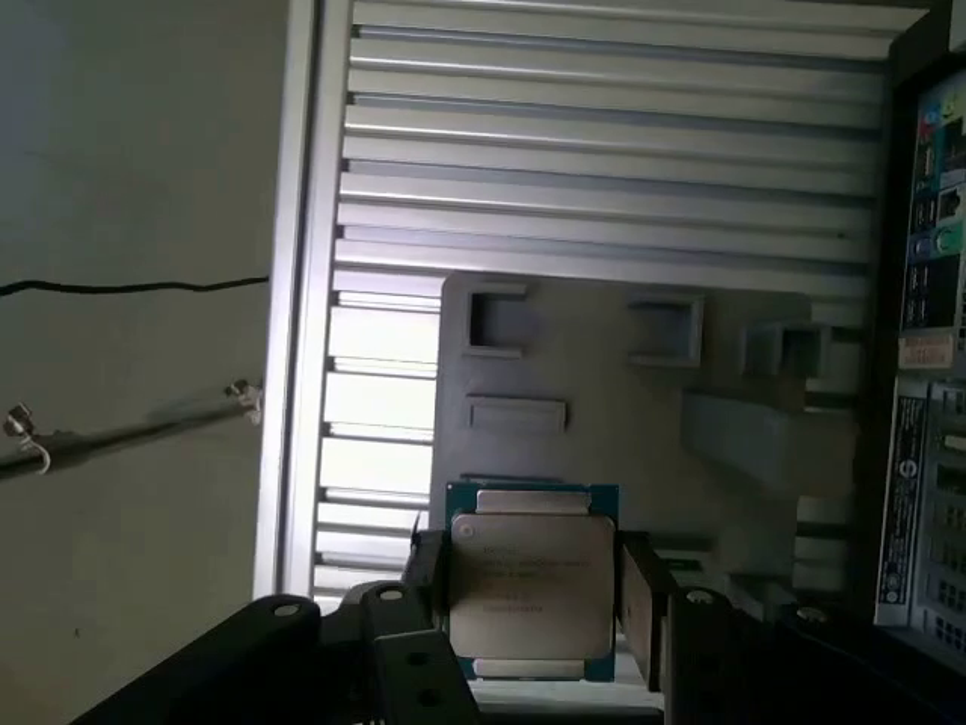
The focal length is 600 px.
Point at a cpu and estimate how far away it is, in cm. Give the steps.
Pixel: (532, 582)
Edge pixels: (530, 677), (533, 484)
Size in pixels = √((533 − 530)² + (677 − 484)²) = 193 px
Actual size ≈ 5.0 cm
Distance from the camera = focal length × actual size / size in pixels = 600 × 5.0 / 193 = 15.5 cm
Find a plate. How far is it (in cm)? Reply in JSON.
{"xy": [604, 379], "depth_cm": 35.1}
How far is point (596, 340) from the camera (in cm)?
35.1
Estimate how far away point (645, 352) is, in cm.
35.1
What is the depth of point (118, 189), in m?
1.184
